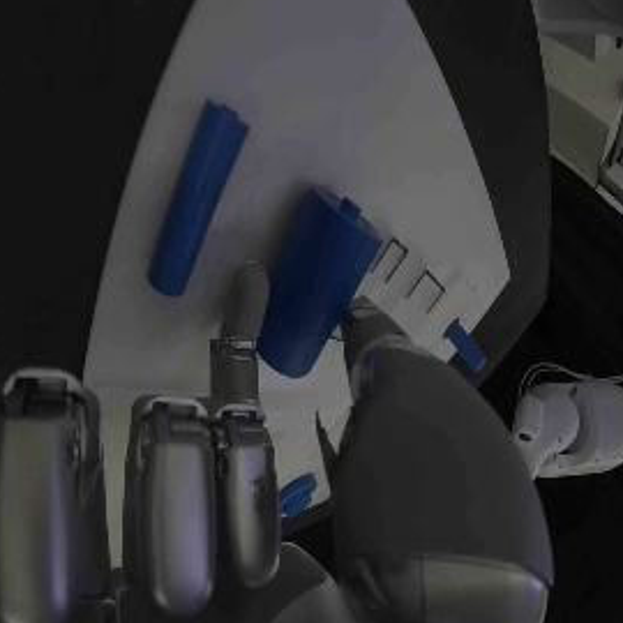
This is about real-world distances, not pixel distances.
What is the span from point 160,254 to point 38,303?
1.95 inches

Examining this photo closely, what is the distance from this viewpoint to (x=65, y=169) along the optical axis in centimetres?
7.2

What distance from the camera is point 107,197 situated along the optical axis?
0.275ft

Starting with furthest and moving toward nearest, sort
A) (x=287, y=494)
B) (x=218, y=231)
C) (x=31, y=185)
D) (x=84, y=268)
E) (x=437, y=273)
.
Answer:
1. (x=287, y=494)
2. (x=437, y=273)
3. (x=218, y=231)
4. (x=84, y=268)
5. (x=31, y=185)

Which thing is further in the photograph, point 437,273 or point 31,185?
point 437,273

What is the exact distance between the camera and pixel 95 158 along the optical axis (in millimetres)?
76

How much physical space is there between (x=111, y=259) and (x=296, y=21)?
0.09 meters

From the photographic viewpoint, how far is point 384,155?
141 millimetres

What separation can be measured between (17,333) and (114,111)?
0.239 feet

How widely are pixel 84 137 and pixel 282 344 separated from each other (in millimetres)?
94

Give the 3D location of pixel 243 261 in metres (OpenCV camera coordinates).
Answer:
(-0.028, -0.017, 0.126)

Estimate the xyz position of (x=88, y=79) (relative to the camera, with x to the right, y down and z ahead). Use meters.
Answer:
(-0.059, -0.054, 0.064)

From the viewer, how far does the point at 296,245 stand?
119mm

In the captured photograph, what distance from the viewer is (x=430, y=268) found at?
8.60 inches

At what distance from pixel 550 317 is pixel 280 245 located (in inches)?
57.52

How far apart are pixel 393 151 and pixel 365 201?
0.079ft

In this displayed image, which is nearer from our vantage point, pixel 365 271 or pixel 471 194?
pixel 365 271

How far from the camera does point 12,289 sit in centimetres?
7.4

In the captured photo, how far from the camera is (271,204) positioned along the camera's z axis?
120 millimetres

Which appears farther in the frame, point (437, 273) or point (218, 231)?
point (437, 273)

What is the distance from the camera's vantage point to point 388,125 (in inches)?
5.25

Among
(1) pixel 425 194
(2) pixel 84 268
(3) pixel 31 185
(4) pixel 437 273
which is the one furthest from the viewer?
(4) pixel 437 273

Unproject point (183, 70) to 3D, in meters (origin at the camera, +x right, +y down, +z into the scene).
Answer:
(-0.035, -0.058, 0.077)
